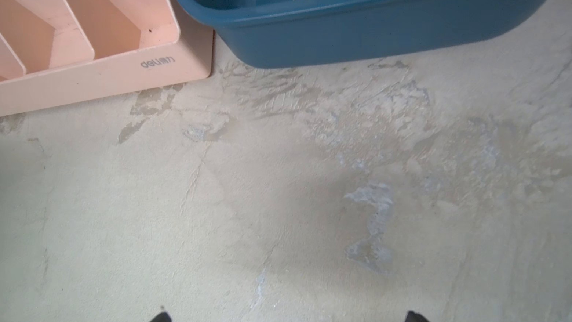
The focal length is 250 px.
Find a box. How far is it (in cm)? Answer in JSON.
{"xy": [360, 31], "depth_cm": 15.3}
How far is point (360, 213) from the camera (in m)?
0.177
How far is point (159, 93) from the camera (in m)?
0.244
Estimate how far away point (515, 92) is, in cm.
16.6
